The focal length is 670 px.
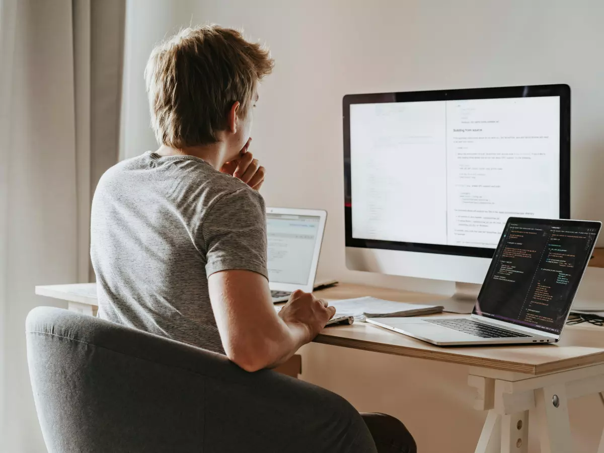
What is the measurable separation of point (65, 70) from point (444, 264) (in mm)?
1310

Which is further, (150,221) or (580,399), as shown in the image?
(580,399)

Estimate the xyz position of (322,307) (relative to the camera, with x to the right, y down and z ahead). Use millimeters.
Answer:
(39, 153, 1267)

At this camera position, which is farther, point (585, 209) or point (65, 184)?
point (65, 184)

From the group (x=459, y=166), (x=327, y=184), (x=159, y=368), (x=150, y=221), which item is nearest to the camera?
(x=159, y=368)

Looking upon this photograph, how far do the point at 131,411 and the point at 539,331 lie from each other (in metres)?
0.77

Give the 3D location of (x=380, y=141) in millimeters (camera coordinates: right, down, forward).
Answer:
(198, -214, 1685)

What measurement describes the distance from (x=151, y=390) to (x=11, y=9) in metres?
1.56

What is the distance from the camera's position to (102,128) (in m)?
2.24

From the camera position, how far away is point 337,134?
2070 millimetres

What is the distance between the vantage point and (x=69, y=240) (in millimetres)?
2143

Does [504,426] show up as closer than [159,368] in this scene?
No

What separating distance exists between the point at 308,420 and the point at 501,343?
452mm

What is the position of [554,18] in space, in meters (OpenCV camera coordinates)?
(0.63, -0.52, 1.66)

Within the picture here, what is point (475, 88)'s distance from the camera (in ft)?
4.95

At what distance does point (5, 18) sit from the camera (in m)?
1.95

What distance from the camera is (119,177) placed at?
115cm

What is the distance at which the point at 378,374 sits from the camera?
2.07 m

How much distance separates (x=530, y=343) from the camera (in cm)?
120

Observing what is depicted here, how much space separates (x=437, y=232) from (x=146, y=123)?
1309 millimetres

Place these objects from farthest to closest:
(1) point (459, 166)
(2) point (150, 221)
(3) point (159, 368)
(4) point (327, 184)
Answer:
(4) point (327, 184) → (1) point (459, 166) → (2) point (150, 221) → (3) point (159, 368)

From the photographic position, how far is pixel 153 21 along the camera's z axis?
246 centimetres

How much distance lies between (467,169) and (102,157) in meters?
1.27
